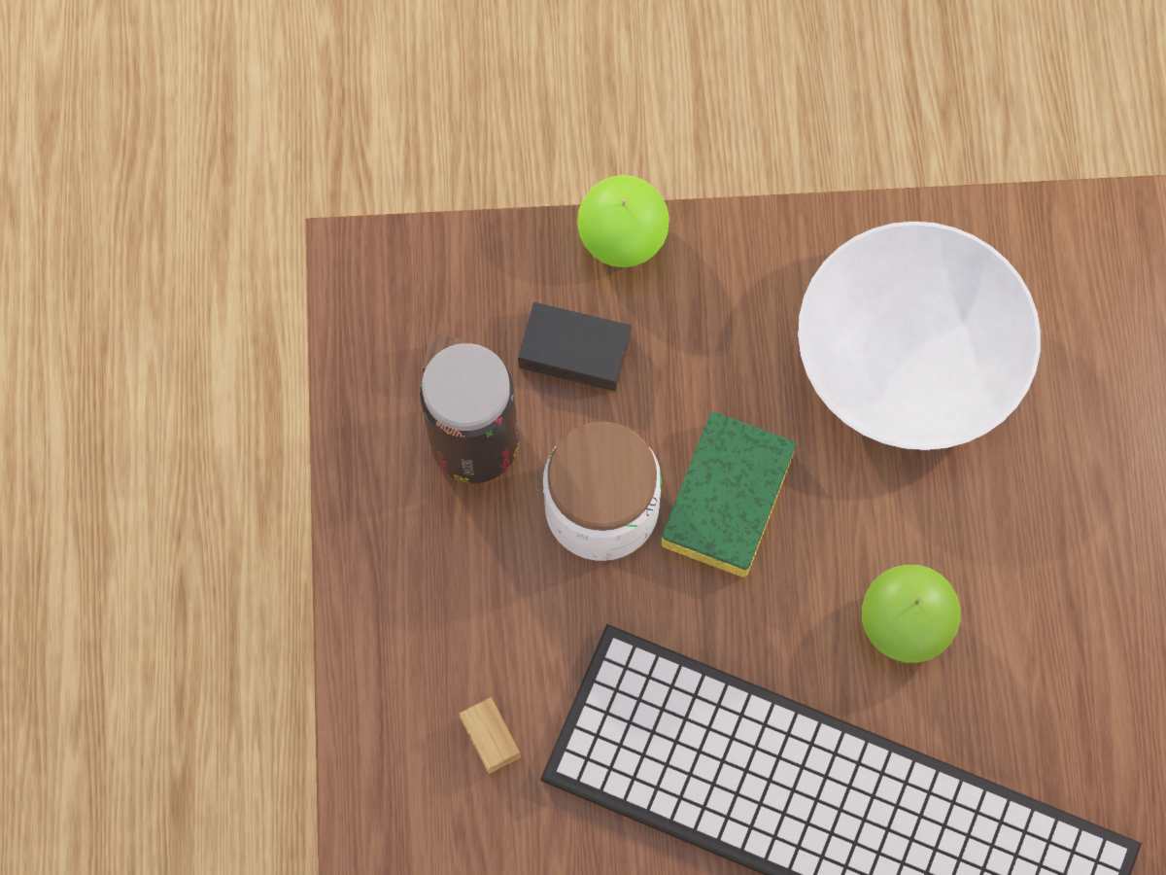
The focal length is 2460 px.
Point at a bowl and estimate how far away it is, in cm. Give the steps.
Location: (919, 335)
Edge pixels: (799, 335), (1040, 335)
Span in the image = 1040 - 799 = 241 px
Real span ≈ 18.8 cm
Distance from the camera = focal length · real span / span in the image = 2460 · 18.8 / 241 = 191.9 cm
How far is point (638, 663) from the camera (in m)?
1.88
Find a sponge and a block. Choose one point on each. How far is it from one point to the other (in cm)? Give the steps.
Sponge: pixel (728, 494), depth ≈ 190.4 cm
Block: pixel (574, 346), depth ≈ 194.6 cm
Difference across the image ≈ 16.6 cm
Depth difference = 194.6 - 190.4 = 4.2 cm
Distance = √(difference across the image² + depth difference²) = √(16.6² + 4.2²) = 17.1 cm
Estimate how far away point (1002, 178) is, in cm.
278.9
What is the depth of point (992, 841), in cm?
183.9
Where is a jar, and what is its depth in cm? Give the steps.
Location: (469, 412)
Edge pixels: (425, 419), (515, 406)
Span in the image = √((515 - 425)² + (419 - 406)²) = 91 px
Real span ≈ 6.8 cm
Distance from the camera = focal length · real span / span in the image = 2460 · 6.8 / 91 = 183.8 cm
